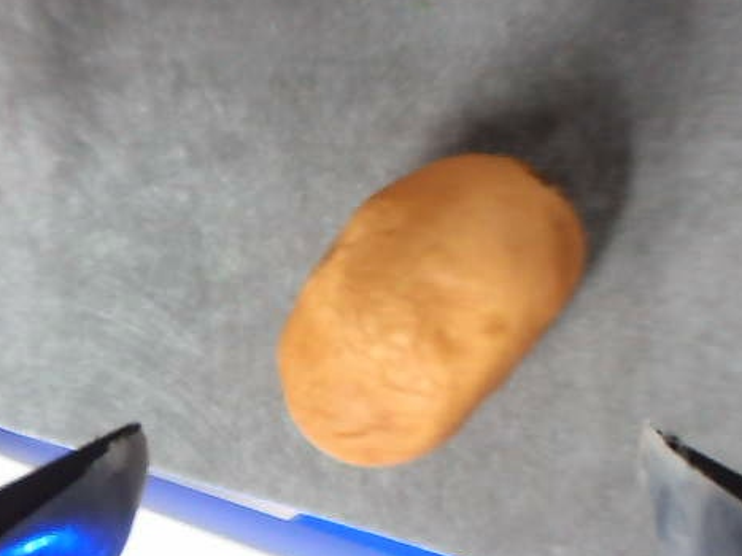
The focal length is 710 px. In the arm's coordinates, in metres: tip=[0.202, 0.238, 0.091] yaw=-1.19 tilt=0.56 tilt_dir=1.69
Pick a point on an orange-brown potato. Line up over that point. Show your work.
Orange-brown potato: at (439, 283)
Going straight down, the gripper lands at: (500, 381)
Offset right in the image ≈ -0.011 m
Offset up in the image ≈ 0.024 m
Image right, in the arm's axes = (cos(yaw), sin(yaw)) = (cos(-1.19), sin(-1.19)) = (0.372, -0.928)
Image up, in the arm's axes = (-sin(yaw), cos(yaw)) = (0.928, 0.372)
Move = offset right × image right + offset up × image up = -0.011 × (0.372, -0.928) + 0.024 × (0.928, 0.372) = (0.018, 0.019) m
New position = tip + move = (0.202, 0.238) + (0.018, 0.019) = (0.220, 0.257) m
Distance to move = √(0.018² + 0.019²) = 0.026 m
Lined up to begin with (within 0.02 m)? 0.026 ≥ 0.02, so no
